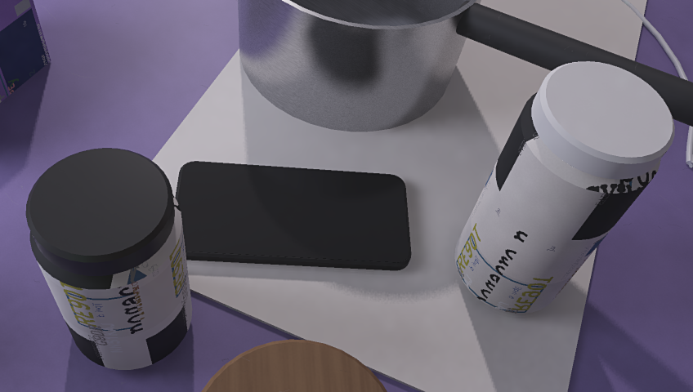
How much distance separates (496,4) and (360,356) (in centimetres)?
34.8

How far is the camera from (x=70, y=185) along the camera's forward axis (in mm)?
286

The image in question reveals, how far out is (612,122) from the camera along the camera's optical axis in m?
0.30

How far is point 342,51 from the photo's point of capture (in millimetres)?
415

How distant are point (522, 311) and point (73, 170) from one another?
259 millimetres

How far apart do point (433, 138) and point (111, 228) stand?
266 millimetres

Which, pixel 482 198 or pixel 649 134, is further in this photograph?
pixel 482 198

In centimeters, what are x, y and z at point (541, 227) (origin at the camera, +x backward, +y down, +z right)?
(-33.5, 1.5, 9.6)

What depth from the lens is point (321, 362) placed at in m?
0.26

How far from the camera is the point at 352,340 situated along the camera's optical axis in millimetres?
385

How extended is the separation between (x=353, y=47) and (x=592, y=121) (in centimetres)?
16.3

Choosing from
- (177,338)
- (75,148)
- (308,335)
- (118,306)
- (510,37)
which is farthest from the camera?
(75,148)

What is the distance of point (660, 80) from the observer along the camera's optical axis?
37.3cm

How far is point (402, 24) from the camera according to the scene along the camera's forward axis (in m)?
0.55

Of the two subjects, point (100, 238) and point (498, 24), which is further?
point (498, 24)

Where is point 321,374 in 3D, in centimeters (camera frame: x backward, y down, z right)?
(-25.9, 6.8, -0.9)

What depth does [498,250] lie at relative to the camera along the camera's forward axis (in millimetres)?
366
